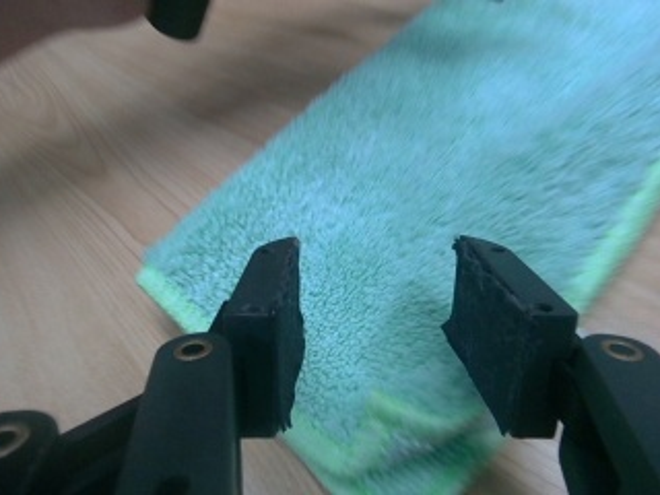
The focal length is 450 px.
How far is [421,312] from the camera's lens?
0.374 ft

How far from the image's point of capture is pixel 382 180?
0.528 ft

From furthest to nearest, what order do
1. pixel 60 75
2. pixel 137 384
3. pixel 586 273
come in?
pixel 60 75
pixel 137 384
pixel 586 273

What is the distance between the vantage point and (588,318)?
0.389 feet

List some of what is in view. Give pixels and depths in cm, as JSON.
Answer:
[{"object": "towel", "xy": [481, 133], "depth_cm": 16.1}]

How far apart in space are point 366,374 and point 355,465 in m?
0.02

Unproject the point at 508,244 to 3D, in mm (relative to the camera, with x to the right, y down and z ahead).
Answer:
(49, -1, 122)

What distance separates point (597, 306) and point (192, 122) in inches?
7.71

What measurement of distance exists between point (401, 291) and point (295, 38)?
0.597 ft

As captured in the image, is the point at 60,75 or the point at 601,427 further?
the point at 60,75

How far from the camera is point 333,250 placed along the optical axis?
0.469 ft

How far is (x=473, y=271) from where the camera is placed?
88 millimetres

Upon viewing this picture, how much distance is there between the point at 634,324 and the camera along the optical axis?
115 mm

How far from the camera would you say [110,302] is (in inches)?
6.88

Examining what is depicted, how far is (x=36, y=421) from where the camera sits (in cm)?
5.7

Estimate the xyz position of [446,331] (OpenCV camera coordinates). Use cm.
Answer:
(2.7, 1.9, 10.4)

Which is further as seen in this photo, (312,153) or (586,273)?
(312,153)

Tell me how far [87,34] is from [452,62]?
11.42 inches
